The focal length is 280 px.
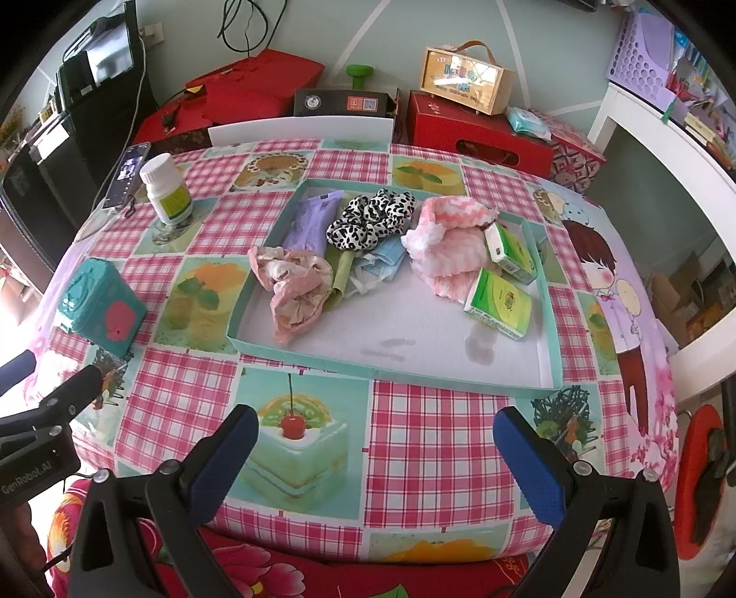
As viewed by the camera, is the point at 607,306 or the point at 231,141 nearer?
the point at 607,306

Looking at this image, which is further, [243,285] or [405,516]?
[243,285]

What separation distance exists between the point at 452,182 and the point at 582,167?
0.483 meters

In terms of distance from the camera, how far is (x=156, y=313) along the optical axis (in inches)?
9.84

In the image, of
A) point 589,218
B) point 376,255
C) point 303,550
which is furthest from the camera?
point 589,218

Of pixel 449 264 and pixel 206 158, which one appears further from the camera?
pixel 206 158

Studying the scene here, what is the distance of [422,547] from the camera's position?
163mm

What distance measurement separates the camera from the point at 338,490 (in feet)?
0.601

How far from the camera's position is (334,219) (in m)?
0.278

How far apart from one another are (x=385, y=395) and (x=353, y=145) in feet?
1.358

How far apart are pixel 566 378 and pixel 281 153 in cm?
51.8

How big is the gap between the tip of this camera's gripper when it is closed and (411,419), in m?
0.098

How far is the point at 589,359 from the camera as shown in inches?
9.69

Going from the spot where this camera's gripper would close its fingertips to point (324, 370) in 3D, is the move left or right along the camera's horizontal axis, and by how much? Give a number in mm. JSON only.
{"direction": "left", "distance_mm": 41}

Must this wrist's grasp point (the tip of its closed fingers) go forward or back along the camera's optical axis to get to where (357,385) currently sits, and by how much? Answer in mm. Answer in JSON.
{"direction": "forward", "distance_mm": 98}

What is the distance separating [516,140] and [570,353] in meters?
0.487

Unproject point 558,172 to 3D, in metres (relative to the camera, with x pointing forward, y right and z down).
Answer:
(0.540, 0.482, -0.395)

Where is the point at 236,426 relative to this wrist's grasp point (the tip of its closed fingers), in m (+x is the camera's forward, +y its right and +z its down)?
(-0.045, -0.047, -0.002)

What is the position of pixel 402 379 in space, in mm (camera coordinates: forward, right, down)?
(219, 23, 43)

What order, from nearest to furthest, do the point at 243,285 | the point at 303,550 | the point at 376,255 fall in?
the point at 303,550
the point at 243,285
the point at 376,255

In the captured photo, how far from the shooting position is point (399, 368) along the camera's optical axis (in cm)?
23.5

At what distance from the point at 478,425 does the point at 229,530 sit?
22.3cm

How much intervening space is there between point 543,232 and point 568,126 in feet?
1.857

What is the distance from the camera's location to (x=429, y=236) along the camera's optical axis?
0.227 metres

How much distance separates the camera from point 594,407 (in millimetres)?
219

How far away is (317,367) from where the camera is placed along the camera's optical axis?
8.96 inches

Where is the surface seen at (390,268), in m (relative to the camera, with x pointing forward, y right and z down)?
(0.272, 0.017, -0.054)
